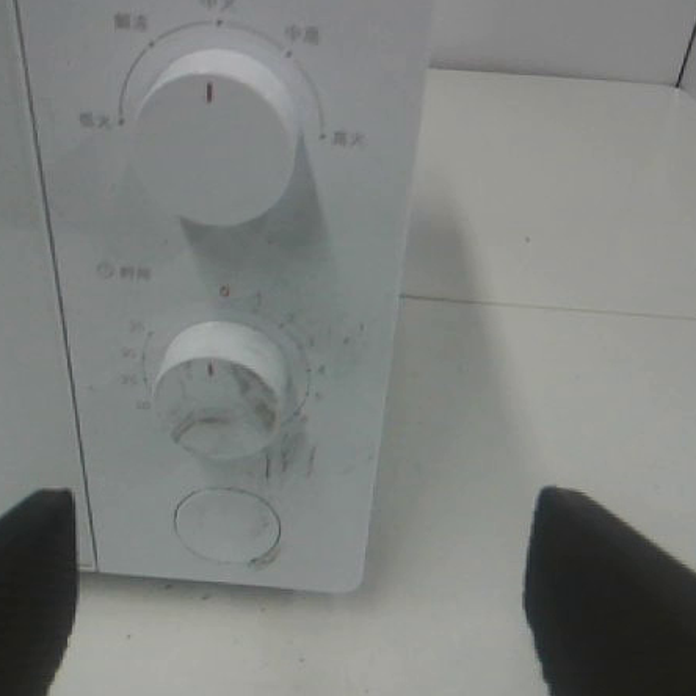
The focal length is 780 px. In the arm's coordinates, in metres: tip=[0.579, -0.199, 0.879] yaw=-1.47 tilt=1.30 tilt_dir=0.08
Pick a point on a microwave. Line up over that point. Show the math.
Microwave: at (105, 221)
Where the gripper would land: below the picture
Error right in the picture ≈ -0.050 m
Error up in the picture ≈ 0.105 m
Picture right, in the arm's axes = (cos(yaw), sin(yaw)) = (cos(-1.47), sin(-1.47)) = (0.101, -0.995)
Picture up, in the arm's axes = (-sin(yaw), cos(yaw)) = (0.995, 0.101)
Move = error right × picture right + error up × picture up = -0.050 × (0.101, -0.995) + 0.105 × (0.995, 0.101) = (0.099, 0.060) m
Target = tip + move = (0.579, -0.199) + (0.099, 0.060) = (0.678, -0.139) m
Distance to move = √(0.099² + 0.060²) = 0.116 m
Lined up before the move (within 0.02 m)? 0.116 ≥ 0.02, so no
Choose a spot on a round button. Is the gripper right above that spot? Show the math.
Round button: at (228, 527)
Where the gripper would land: below the picture
Error right in the picture ≈ -0.015 m
Error up in the picture ≈ 0.096 m
Picture right, in the arm's axes = (cos(yaw), sin(yaw)) = (cos(-1.47), sin(-1.47)) = (0.101, -0.995)
Picture up, in the arm's axes = (-sin(yaw), cos(yaw)) = (0.995, 0.101)
Move = error right × picture right + error up × picture up = -0.015 × (0.101, -0.995) + 0.096 × (0.995, 0.101) = (0.094, 0.025) m
Target = tip + move = (0.579, -0.199) + (0.094, 0.025) = (0.673, -0.174) m
Distance to move = √(0.094² + 0.025²) = 0.097 m
Lined up (within 0.02 m)? 0.097 ≥ 0.02, so no
